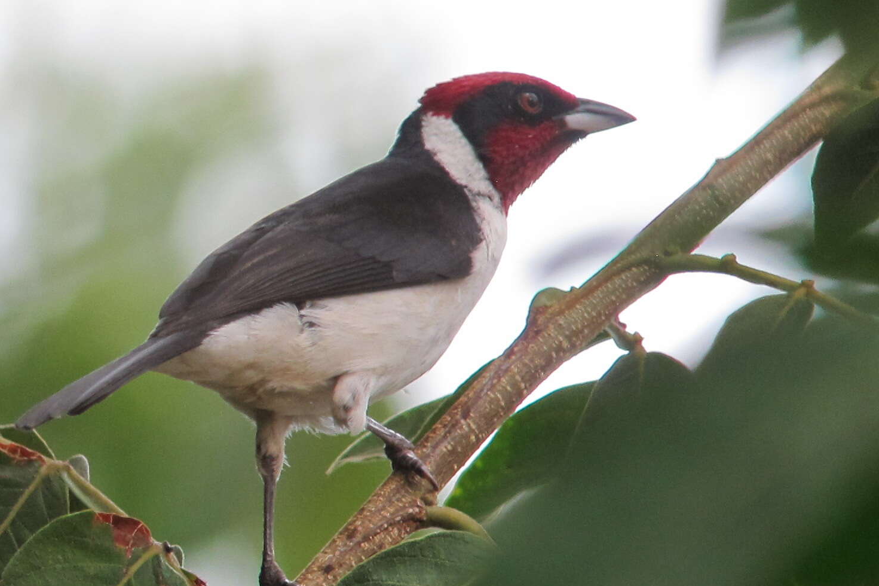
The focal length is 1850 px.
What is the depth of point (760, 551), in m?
0.185
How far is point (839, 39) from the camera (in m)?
0.189
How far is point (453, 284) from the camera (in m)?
0.448
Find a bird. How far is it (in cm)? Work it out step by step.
Pixel: (356, 281)
Edges: (16, 426), (569, 94)
Apparent size = √((569 - 16)² + (426 - 94)²) = 645 px
Real size ≈ 15.2 cm
Distance = focal length · real size / apparent size = 1850 · 15.2 / 645 = 43.6 cm
